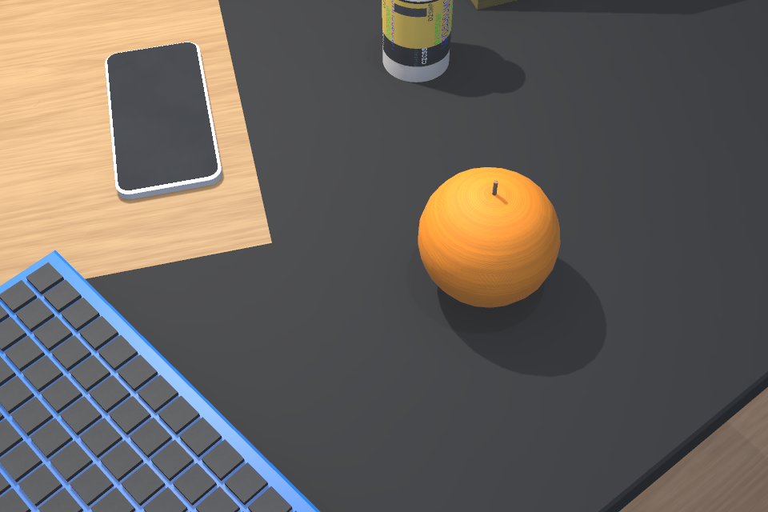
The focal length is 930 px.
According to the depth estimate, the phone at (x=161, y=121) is 66.0 centimeters from the camera.
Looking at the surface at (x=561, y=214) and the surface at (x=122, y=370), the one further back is the surface at (x=561, y=214).
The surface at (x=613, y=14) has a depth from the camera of 74.4 centimeters.
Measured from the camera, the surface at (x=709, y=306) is 57.0 centimeters away.
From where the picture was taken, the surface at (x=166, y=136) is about 65.1 centimeters away.
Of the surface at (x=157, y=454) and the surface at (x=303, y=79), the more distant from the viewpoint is the surface at (x=303, y=79).
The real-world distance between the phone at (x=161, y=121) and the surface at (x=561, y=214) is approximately 28.8 centimeters.
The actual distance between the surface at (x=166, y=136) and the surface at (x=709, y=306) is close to 37.9 centimeters.
